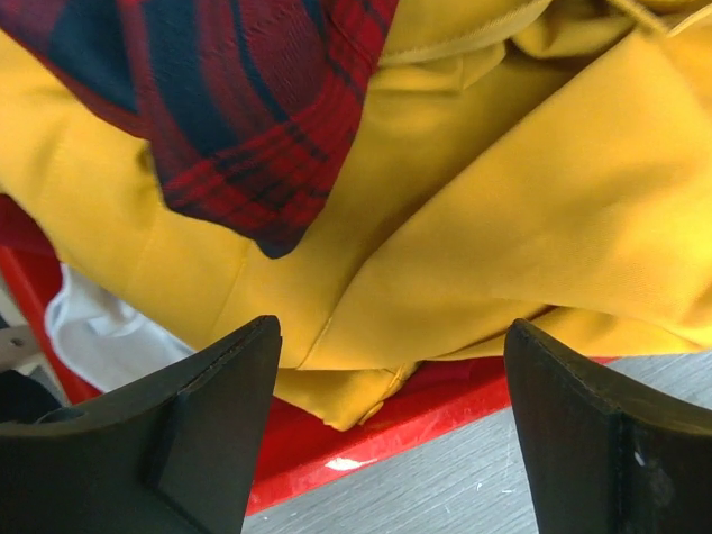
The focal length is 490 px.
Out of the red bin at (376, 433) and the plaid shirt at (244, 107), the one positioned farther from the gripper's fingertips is the red bin.
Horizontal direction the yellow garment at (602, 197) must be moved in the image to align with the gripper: left.
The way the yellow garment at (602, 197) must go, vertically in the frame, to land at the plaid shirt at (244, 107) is up.
